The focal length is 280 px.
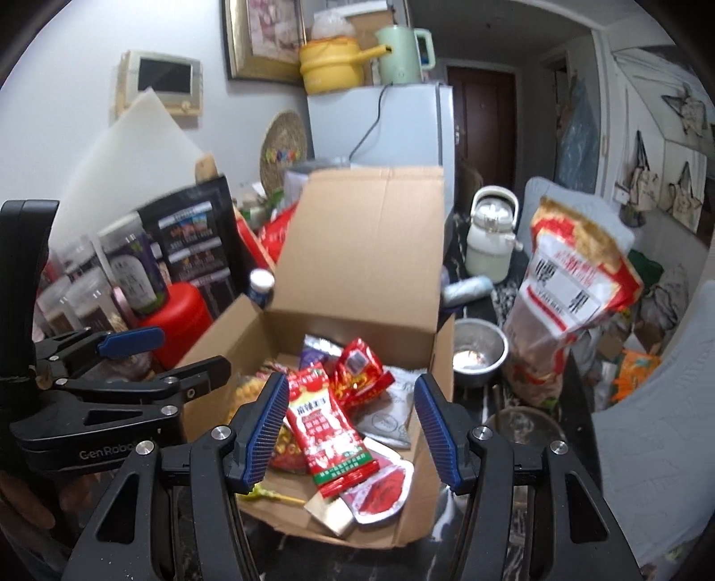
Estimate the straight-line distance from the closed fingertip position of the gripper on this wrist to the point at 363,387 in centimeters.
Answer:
15.2

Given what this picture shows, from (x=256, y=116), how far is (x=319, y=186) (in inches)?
20.28

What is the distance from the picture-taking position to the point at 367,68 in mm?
739

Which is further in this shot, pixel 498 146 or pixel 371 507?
pixel 498 146

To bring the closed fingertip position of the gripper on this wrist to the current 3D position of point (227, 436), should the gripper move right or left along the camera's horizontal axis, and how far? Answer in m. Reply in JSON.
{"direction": "left", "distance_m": 0.041}

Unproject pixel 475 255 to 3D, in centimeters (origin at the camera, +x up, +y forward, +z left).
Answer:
(9.9, 50.6, -24.6)

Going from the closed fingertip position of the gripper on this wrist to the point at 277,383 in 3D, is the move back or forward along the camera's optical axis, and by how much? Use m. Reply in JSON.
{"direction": "back", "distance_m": 0.019}

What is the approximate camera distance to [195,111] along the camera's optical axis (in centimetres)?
43.1

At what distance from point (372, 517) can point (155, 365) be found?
31.5 centimetres

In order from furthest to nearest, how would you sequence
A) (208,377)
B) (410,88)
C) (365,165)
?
1. (365,165)
2. (410,88)
3. (208,377)

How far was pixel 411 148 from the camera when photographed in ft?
2.684

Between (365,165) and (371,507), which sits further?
(365,165)

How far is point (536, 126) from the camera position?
2.089 m

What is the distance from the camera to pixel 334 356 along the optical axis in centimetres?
34.3

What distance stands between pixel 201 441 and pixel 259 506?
0.810 feet

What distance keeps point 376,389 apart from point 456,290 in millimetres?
279

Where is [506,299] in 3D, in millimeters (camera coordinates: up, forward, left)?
(12, 482, -303)

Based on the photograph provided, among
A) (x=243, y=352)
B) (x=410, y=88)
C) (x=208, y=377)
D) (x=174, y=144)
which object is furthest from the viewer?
(x=410, y=88)

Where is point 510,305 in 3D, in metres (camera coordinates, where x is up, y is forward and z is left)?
(-0.001, 0.466, -0.303)

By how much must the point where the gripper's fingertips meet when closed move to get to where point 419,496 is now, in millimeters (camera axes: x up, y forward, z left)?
(-97, 25, -46)

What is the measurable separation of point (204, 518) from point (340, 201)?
16.25 inches

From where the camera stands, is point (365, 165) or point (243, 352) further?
point (365, 165)

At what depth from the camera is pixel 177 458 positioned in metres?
0.064

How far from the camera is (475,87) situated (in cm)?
240.6

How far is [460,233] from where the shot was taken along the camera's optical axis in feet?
2.428

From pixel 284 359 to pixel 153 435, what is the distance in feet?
1.084

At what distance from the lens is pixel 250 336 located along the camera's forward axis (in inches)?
13.74
